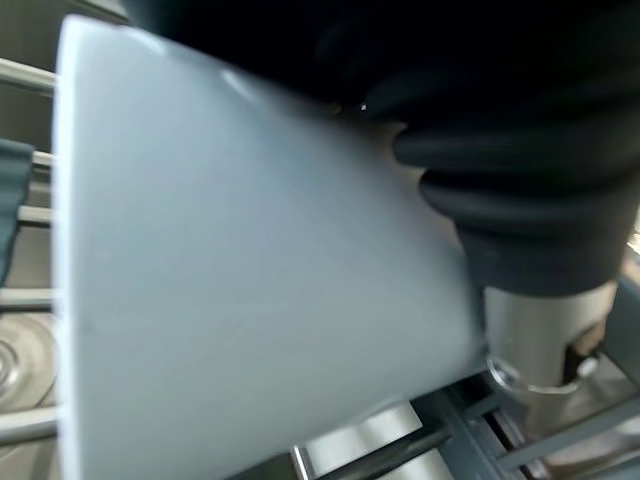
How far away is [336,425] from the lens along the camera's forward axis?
0.071 m

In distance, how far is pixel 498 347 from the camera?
8.0 cm

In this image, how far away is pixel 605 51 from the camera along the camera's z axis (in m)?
0.043

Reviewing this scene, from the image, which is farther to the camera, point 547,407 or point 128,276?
point 547,407

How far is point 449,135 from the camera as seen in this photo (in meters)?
0.056

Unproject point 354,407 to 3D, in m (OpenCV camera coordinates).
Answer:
(0.006, 0.034, 0.070)

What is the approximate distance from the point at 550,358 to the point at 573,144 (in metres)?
0.052

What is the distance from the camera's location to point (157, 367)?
0.050 meters

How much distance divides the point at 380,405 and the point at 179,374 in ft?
0.153

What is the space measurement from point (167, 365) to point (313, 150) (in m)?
0.047

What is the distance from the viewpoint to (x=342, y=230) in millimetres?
63

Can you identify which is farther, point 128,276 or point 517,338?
point 517,338

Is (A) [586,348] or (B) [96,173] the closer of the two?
(B) [96,173]

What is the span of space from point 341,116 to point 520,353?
2.80 inches

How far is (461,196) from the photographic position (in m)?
0.063

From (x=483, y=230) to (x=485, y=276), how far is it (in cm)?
1.2

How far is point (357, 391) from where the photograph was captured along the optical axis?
68 mm

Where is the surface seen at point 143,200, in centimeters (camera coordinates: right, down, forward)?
(-3.0, -0.9, 5.1)

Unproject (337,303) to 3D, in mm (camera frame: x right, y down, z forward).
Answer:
(2, 9, 61)

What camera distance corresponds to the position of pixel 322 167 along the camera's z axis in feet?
0.208

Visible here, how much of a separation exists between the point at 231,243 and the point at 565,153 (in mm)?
57
